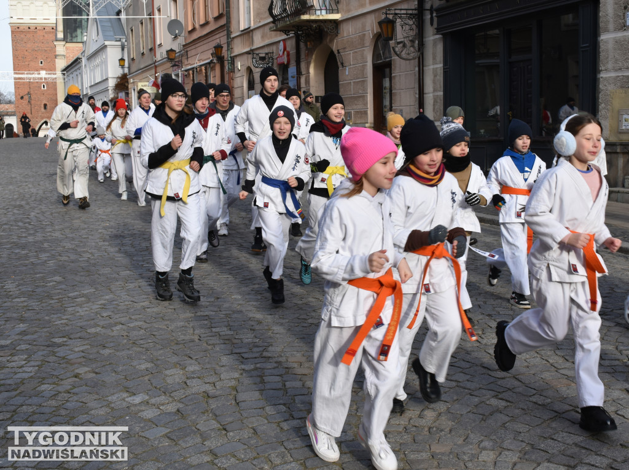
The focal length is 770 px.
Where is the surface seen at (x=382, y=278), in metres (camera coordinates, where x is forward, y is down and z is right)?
(3.77, 0.21, 0.33)

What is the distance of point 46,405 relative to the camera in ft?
15.3

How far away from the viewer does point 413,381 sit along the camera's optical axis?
5.00 m

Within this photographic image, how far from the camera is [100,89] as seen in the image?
7638 cm

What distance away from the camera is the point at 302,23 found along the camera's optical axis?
912 inches

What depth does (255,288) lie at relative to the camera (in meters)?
7.84

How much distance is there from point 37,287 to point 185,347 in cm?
289

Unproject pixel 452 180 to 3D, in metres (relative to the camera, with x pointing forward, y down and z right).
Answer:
(4.60, -0.33, 0.82)

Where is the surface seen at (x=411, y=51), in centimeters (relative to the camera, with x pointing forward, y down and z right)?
(1894, -449, 237)

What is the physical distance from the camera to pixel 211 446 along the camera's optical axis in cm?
402

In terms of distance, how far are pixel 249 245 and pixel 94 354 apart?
4.95m

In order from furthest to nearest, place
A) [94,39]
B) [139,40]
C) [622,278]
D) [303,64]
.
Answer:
[94,39], [139,40], [303,64], [622,278]

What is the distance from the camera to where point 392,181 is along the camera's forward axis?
4023mm

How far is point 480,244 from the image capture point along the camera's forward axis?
33.2 feet

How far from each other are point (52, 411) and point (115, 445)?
693 millimetres

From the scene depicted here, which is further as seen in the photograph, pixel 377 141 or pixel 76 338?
pixel 76 338

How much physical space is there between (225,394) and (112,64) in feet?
227

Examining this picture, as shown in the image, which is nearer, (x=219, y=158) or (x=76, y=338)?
(x=76, y=338)

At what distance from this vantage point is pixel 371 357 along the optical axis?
3.76m

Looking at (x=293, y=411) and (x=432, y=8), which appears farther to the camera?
(x=432, y=8)

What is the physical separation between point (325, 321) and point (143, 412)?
1403 millimetres

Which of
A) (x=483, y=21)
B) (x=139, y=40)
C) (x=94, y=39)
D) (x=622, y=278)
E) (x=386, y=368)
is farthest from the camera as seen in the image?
(x=94, y=39)

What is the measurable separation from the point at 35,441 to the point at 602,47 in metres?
12.3
